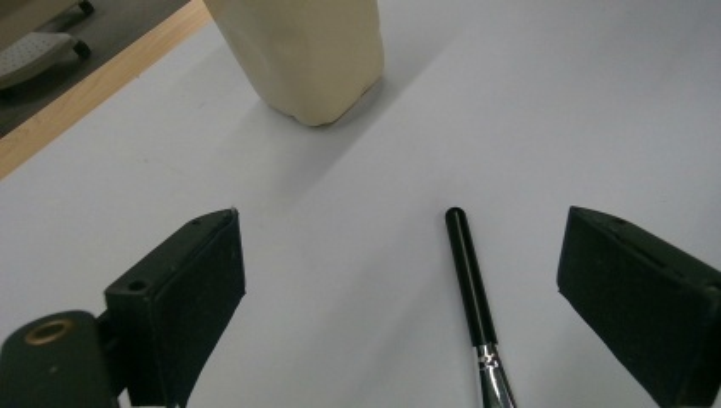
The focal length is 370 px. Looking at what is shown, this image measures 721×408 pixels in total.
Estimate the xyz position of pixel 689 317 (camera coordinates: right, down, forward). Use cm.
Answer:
(5.5, 1.9, 6.2)

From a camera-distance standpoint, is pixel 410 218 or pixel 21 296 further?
pixel 21 296

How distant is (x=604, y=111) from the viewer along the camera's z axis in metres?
0.227

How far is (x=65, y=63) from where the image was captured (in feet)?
5.030

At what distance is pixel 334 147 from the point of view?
0.834ft

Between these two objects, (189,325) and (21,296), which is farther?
(21,296)

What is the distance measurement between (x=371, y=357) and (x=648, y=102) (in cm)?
22.4

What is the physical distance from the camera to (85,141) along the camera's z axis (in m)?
0.307

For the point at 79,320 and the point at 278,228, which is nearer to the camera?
the point at 79,320

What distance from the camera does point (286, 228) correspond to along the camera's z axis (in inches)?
9.05

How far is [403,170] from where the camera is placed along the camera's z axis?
234 millimetres

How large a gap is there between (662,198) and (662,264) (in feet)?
0.540

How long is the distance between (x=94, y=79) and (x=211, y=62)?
0.158 metres

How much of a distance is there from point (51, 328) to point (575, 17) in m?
0.337

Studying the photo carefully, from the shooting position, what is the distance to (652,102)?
22.4 cm

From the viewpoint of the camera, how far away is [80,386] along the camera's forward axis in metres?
0.048

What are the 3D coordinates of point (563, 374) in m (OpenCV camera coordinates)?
(0.091, 0.077, 0.164)
